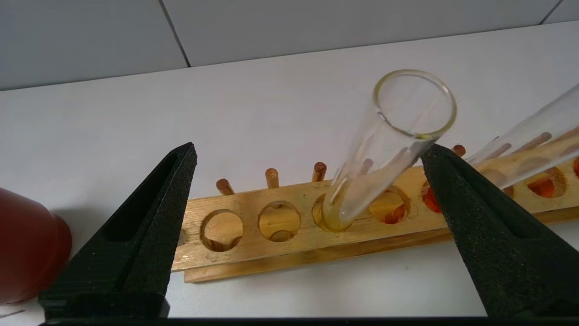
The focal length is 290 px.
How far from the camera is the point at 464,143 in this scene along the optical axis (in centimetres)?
27.2

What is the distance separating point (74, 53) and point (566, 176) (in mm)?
403

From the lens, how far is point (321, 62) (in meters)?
0.32

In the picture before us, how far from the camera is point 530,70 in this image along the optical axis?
0.31 m

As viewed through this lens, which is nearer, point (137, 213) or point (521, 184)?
point (137, 213)

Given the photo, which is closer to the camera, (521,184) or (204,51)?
(521,184)

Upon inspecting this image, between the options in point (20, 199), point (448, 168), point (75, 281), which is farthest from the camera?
point (20, 199)

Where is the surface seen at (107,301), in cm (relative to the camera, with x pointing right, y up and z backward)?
(-3.8, -3.0, -6.1)

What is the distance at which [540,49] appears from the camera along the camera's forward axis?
12.71 inches

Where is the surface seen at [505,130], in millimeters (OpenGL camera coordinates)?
(211, 30, -278)

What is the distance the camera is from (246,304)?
0.22 m

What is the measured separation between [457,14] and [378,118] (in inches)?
12.89

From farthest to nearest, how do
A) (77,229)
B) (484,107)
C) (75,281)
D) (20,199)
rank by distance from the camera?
(484,107)
(77,229)
(20,199)
(75,281)

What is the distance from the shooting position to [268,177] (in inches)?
7.12

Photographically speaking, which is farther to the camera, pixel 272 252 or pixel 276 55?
pixel 276 55

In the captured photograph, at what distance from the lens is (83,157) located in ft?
0.91

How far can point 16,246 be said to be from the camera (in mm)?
184

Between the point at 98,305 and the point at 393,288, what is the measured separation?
0.21m

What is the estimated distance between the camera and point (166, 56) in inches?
12.02

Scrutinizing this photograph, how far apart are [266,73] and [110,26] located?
152 mm

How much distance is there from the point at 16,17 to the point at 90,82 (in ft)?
0.27

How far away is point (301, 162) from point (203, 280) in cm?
12.7

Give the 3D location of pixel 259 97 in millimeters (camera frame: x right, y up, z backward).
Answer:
(-28, 66, -304)
